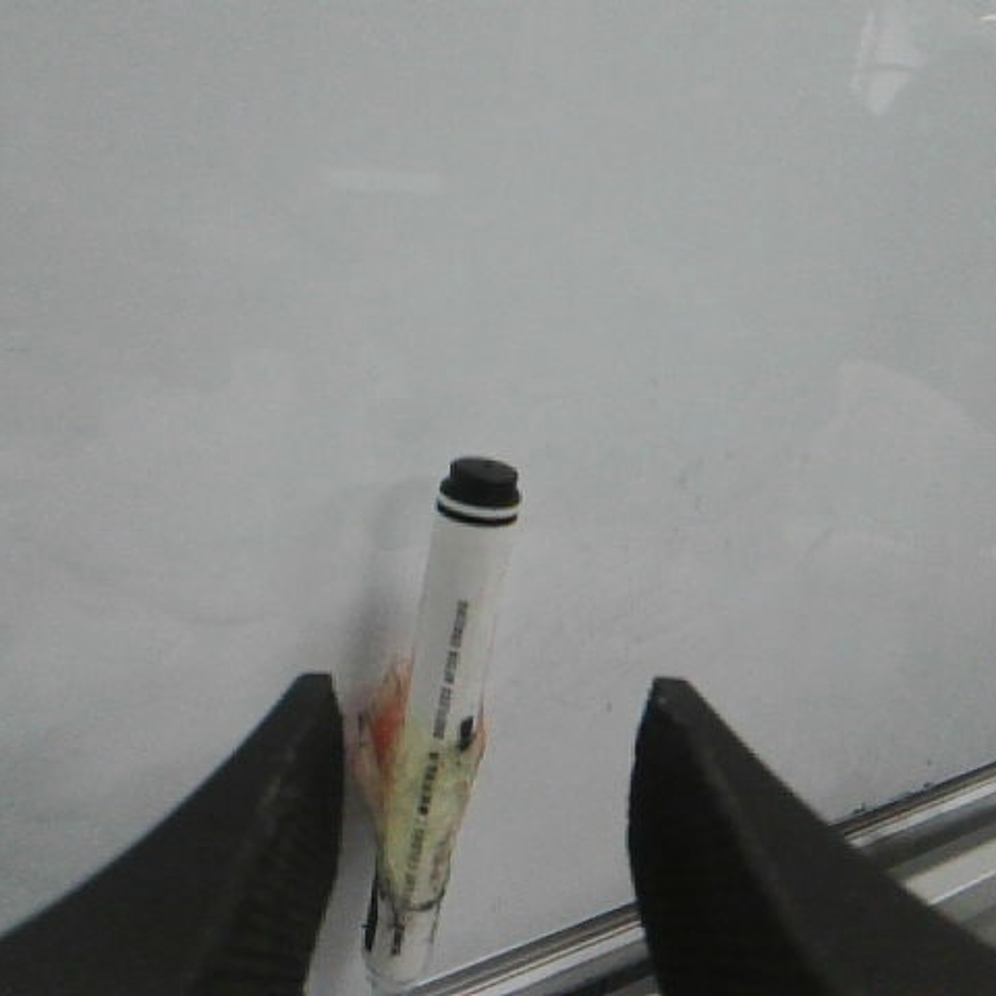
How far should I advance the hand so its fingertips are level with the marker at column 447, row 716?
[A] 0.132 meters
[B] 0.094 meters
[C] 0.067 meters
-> C
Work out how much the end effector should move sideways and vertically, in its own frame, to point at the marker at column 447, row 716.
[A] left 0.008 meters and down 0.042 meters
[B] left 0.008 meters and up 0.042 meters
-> A
